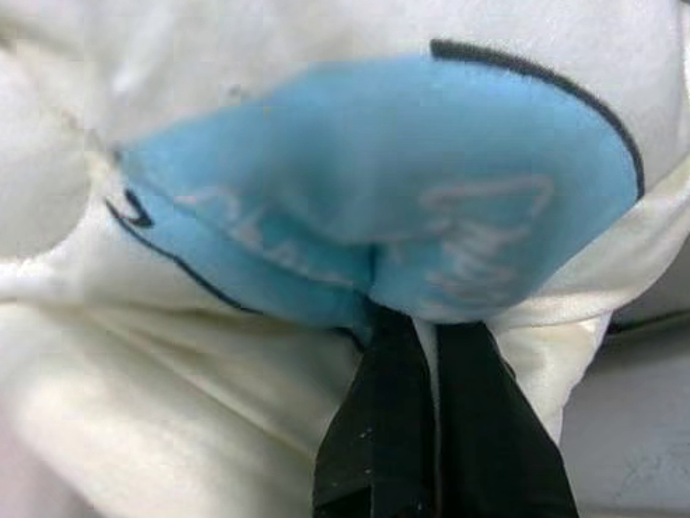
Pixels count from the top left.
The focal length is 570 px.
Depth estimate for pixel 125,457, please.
Roughly 89 mm.
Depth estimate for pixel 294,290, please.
Roughly 77 mm.
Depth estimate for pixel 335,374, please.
Roughly 91 mm.
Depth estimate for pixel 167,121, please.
Roughly 63 mm.
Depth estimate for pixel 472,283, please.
Roughly 73 mm.
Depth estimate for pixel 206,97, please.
Roughly 62 mm.
